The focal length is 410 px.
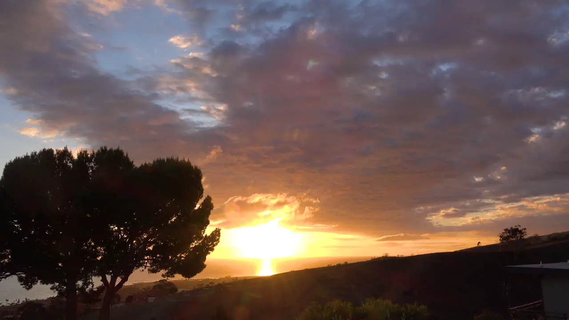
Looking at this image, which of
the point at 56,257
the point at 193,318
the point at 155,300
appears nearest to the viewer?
the point at 56,257

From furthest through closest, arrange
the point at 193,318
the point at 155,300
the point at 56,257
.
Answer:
1. the point at 155,300
2. the point at 193,318
3. the point at 56,257

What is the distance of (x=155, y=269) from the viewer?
2752 centimetres

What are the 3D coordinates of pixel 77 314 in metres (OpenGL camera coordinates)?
(-17.59, -13.17, -35.22)

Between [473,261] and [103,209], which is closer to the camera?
[103,209]

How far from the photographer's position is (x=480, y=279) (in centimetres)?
3922

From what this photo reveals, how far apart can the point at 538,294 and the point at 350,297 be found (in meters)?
15.6

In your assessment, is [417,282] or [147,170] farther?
[417,282]

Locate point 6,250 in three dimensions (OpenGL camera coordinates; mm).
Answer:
(-16775, -5449, -24953)

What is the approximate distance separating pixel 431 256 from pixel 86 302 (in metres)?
35.3

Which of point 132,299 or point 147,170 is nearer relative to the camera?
point 147,170

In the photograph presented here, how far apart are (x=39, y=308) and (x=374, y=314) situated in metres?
29.8

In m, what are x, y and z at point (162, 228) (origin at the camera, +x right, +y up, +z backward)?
(-8.07, -4.53, -27.31)

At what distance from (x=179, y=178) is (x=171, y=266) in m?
5.79

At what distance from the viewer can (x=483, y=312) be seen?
2312cm

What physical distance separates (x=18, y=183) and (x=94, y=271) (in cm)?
698

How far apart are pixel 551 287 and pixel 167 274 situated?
71.5 ft

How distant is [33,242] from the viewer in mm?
24969

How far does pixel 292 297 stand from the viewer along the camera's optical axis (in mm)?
39125

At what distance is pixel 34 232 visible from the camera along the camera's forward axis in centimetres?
2531

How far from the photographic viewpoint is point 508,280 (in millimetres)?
35531

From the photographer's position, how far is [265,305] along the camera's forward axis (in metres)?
36.4

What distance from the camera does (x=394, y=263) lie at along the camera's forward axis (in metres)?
46.0
